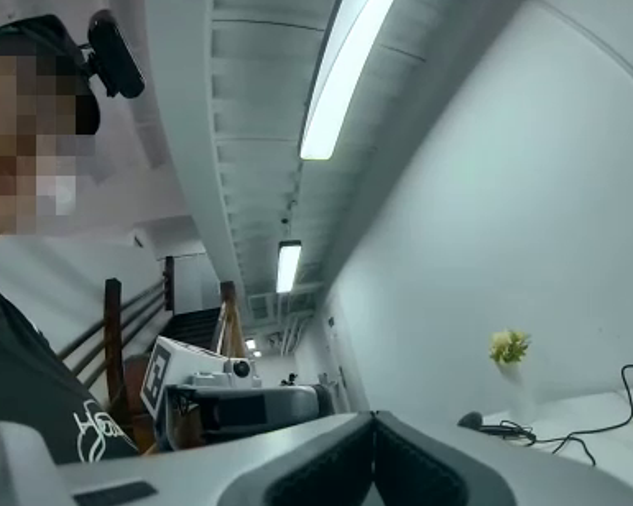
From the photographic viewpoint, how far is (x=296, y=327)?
4.705 m

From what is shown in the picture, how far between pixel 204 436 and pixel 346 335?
115.96 inches

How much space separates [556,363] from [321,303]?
3369mm

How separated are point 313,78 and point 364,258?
5.118ft

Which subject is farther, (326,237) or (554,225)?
(326,237)

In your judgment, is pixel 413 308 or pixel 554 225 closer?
pixel 554 225

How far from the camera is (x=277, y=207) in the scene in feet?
7.806

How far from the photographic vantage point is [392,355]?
6.169 feet

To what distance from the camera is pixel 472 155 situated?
100.5 cm

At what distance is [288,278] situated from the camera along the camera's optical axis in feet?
9.675

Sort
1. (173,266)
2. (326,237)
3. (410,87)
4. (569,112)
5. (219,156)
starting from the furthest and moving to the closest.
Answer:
(173,266), (326,237), (219,156), (410,87), (569,112)

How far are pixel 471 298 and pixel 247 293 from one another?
3.237 m

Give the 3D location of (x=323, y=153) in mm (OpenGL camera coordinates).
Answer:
(25, 571, -1417)

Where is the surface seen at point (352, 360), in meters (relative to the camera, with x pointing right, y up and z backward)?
(0.408, -1.303, -2.802)

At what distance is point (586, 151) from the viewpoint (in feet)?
1.647

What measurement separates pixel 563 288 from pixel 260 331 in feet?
15.199

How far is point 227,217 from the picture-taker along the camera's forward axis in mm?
2297

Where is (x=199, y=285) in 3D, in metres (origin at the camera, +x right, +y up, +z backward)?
(-2.479, -0.620, -5.177)

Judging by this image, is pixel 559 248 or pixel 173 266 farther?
pixel 173 266

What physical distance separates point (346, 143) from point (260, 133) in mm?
623

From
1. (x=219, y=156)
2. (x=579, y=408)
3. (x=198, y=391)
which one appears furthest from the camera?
(x=219, y=156)

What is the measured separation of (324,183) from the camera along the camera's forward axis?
219.7cm

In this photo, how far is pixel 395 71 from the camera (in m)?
1.365
